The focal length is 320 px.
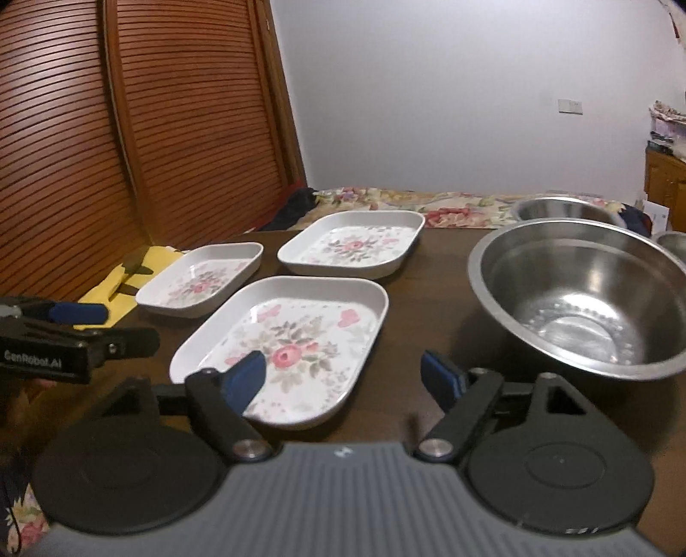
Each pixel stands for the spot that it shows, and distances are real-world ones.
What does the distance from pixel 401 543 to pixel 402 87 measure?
2.213 meters

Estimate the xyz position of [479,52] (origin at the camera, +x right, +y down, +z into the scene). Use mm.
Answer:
(825, -1415, 1461)

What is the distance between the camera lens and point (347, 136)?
2.130 meters

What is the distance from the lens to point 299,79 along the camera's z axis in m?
2.015

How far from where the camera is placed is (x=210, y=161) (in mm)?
985

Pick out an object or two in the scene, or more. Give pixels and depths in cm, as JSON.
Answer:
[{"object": "large steel bowl", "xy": [578, 295], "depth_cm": 20.8}]

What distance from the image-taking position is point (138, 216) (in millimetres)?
783

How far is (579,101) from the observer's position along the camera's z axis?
4.369 ft

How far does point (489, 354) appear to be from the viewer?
19.6 centimetres

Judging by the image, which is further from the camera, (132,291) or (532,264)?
(132,291)

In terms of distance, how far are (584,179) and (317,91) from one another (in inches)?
77.10

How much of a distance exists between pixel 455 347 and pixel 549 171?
2.064 metres

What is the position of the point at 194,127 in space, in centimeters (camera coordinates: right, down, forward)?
(-51.0, -51.9, 89.2)

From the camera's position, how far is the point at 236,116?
1064 mm

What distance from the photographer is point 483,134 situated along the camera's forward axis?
1745mm

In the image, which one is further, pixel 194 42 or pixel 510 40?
pixel 510 40

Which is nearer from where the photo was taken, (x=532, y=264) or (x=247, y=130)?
(x=532, y=264)

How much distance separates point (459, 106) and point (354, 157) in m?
0.848
